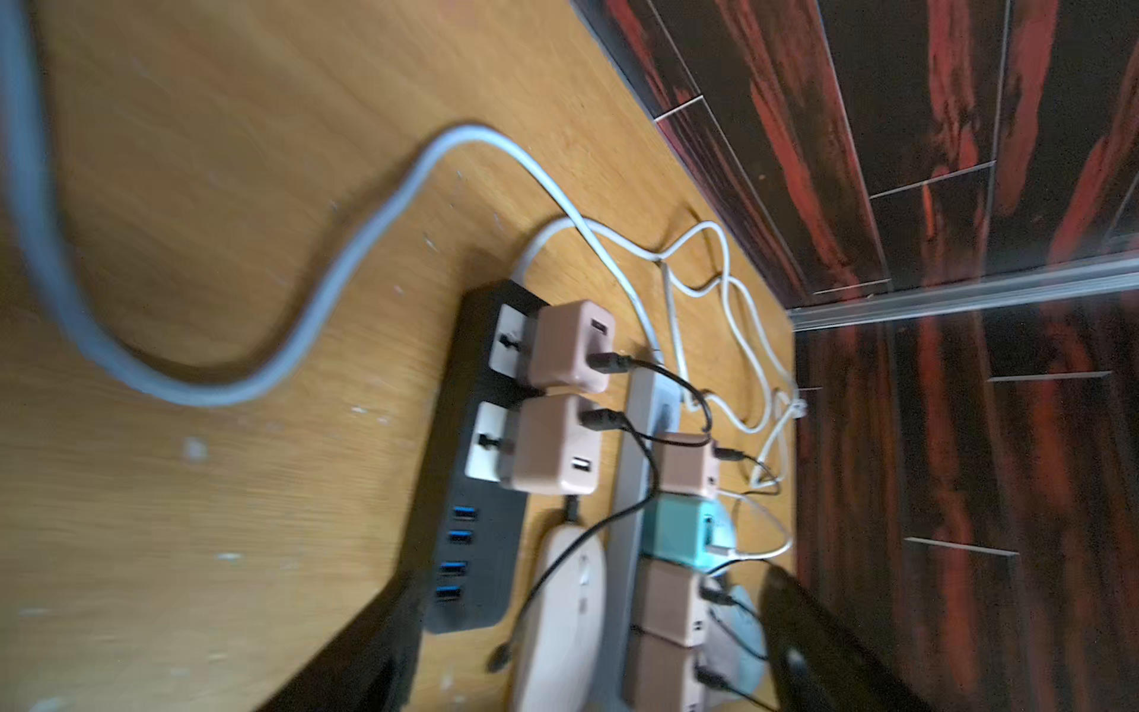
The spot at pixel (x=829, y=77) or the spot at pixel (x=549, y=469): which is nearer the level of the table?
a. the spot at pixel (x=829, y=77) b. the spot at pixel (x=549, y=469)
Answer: b. the spot at pixel (x=549, y=469)
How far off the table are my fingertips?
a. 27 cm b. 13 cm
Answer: b. 13 cm
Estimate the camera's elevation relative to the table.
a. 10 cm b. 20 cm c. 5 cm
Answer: b. 20 cm
